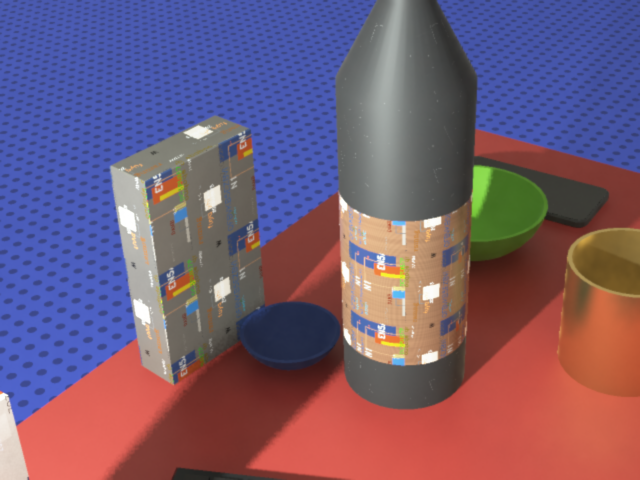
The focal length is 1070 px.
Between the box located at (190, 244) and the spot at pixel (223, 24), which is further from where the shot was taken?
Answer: The spot at pixel (223, 24)
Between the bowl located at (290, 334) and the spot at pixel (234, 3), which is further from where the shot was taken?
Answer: The spot at pixel (234, 3)
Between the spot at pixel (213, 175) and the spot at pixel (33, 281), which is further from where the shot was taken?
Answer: The spot at pixel (33, 281)
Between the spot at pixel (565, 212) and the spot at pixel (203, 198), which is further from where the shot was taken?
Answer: The spot at pixel (565, 212)
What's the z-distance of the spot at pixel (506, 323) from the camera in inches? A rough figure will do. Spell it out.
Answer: Thirty-three inches
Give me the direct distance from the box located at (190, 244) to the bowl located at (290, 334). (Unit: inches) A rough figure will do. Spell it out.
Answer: Five inches
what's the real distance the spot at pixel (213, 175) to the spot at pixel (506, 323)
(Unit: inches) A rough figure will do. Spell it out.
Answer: Ten inches
